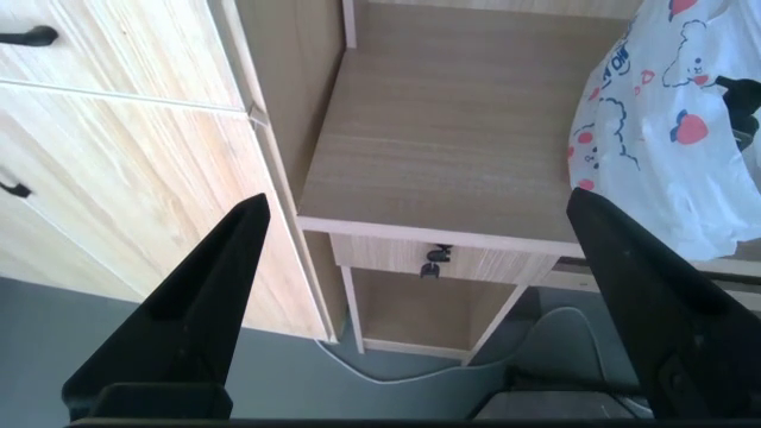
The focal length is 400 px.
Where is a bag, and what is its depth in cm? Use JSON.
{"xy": [654, 153], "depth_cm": 37.5}
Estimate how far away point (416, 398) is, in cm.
101.2
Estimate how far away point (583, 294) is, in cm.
116.7
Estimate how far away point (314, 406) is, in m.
1.006
